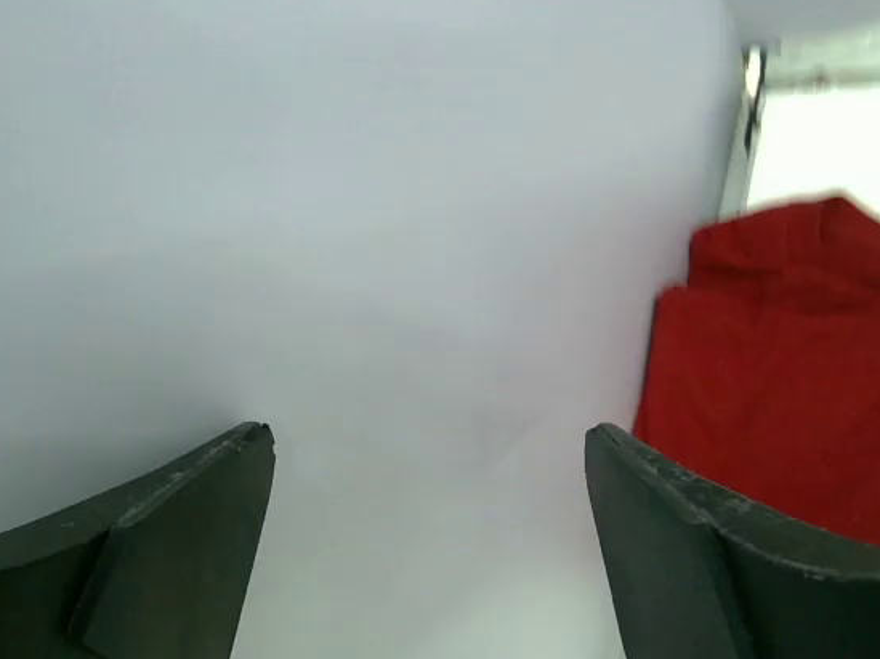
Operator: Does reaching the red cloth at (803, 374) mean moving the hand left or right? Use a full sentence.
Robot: Relative to my fingers, the red cloth at (803, 374) is on my right.
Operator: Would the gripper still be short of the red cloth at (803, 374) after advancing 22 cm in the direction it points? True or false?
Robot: false
